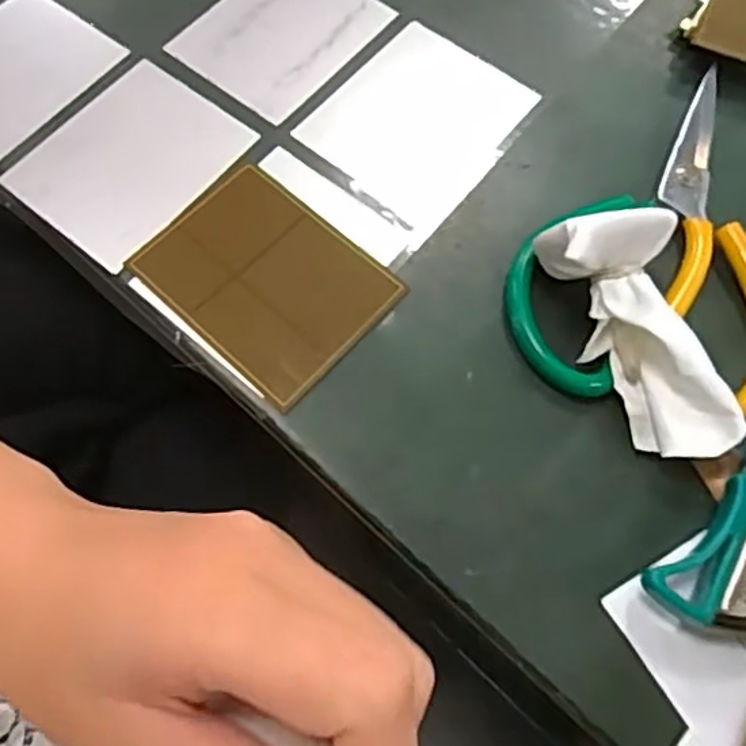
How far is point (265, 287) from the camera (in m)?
0.334
